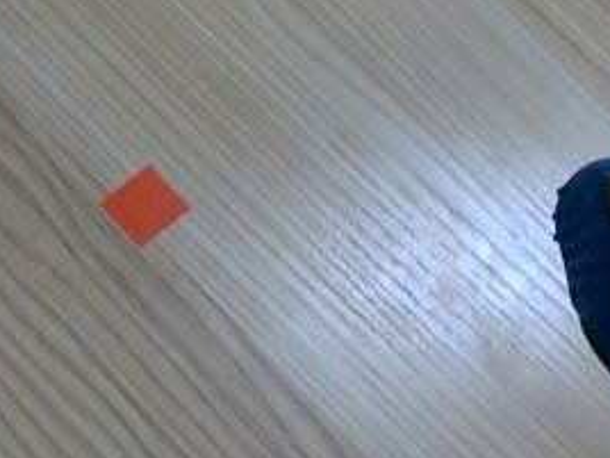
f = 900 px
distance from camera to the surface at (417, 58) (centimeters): 31
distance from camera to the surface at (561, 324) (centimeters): 30
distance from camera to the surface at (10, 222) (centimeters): 27
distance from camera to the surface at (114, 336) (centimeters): 27
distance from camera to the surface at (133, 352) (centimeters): 27
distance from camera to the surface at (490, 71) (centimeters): 32
